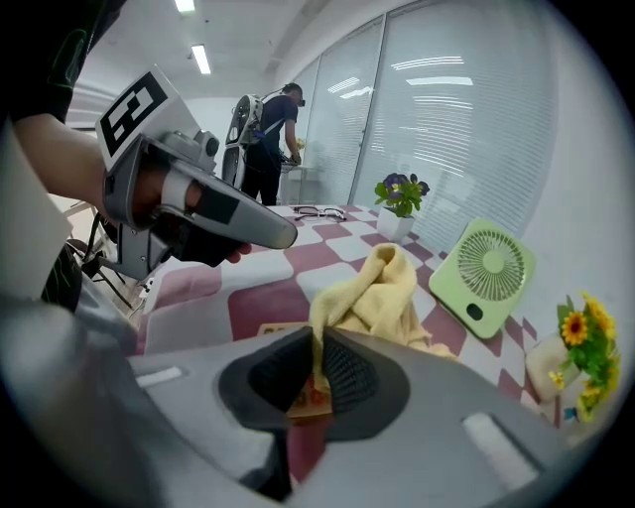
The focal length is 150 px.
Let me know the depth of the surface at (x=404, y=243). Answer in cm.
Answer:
About 34.1 cm
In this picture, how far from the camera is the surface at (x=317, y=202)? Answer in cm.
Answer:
About 169.3 cm
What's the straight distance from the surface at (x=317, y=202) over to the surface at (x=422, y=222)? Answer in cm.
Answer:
About 122.4 cm
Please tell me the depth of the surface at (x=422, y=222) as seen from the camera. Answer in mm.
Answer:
About 702 mm
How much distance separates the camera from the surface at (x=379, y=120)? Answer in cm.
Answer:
About 77.5 cm
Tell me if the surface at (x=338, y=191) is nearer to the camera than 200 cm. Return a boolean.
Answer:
True
